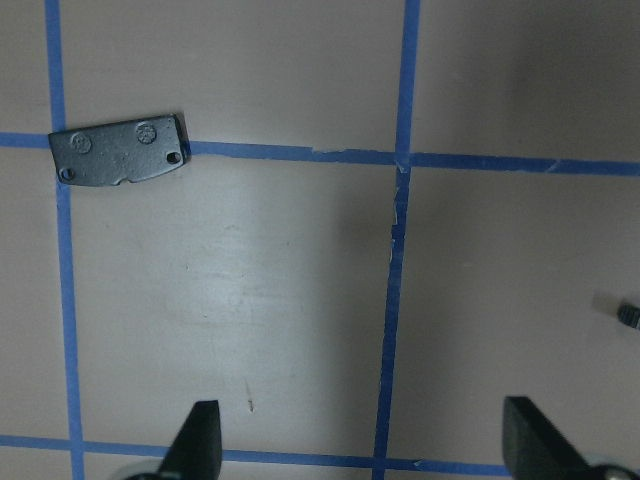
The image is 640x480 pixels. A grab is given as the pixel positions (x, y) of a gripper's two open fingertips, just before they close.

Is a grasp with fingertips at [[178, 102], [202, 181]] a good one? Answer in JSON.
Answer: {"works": false, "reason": "slips"}

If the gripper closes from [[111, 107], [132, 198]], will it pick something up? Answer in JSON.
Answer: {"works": true}

